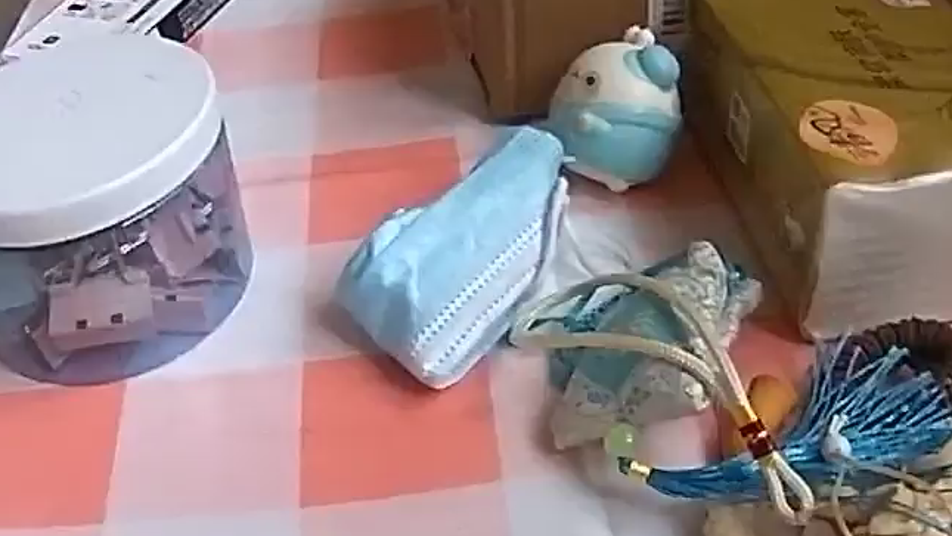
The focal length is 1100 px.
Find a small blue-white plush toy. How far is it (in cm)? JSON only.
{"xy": [617, 98], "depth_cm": 36.1}
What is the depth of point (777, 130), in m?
0.322
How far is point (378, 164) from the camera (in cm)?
40.7
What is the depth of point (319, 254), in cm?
37.0
